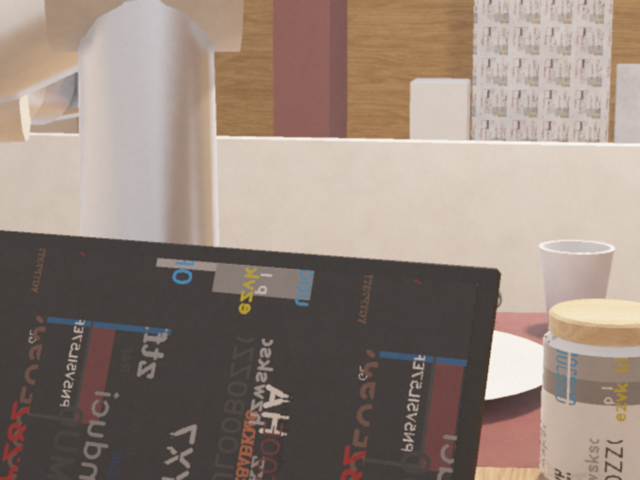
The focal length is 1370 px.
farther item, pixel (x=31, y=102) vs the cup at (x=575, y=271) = The cup at (x=575, y=271)
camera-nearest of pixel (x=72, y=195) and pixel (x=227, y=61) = Pixel (x=72, y=195)
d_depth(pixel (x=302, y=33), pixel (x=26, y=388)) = 2.84 m
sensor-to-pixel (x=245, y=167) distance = 1.67 m
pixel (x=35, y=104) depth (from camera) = 1.08 m
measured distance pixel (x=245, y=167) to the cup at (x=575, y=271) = 0.52 m
